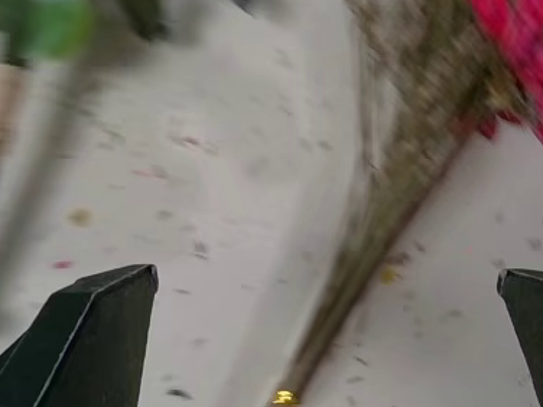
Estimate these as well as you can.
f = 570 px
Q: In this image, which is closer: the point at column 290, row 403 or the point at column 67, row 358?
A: point at column 67, row 358
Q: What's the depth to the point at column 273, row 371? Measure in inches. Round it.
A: 7
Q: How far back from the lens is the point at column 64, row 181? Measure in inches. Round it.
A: 8
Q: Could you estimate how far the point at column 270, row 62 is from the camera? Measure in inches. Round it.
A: 8
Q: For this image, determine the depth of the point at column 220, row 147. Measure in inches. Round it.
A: 8
